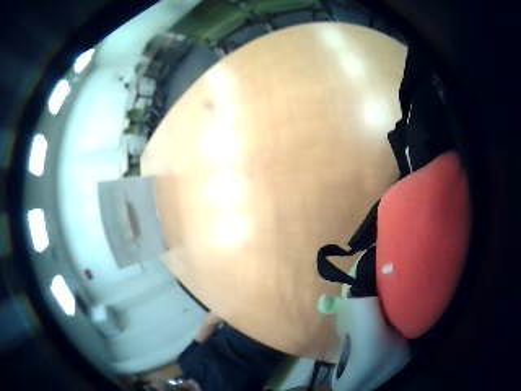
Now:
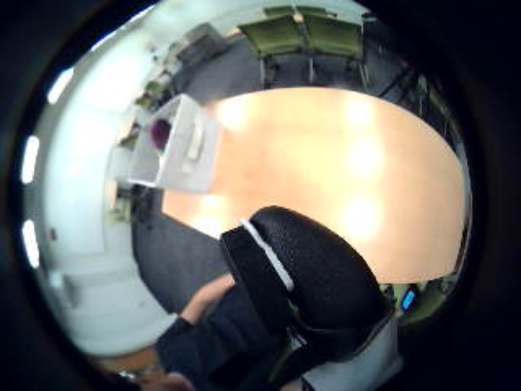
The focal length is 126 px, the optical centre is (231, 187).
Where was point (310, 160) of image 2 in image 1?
[229, 240]
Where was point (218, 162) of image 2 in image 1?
[163, 221]
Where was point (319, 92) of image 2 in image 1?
[231, 76]
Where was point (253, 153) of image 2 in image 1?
[178, 218]
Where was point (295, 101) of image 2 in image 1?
[198, 121]
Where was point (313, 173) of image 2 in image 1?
[237, 261]
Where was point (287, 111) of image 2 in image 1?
[191, 146]
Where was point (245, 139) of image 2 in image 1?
[169, 197]
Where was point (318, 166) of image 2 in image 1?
[242, 253]
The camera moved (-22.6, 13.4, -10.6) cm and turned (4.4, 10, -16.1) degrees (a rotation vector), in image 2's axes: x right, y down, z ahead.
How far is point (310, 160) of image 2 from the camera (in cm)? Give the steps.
Match in image 1: (229, 240)
Lens distortion: too large to triangulate
Depth by eye ≈ 25.2 cm
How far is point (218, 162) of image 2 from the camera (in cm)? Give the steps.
Match in image 1: (163, 221)
Lens distortion: too large to triangulate
Depth by eye ≈ 38.2 cm
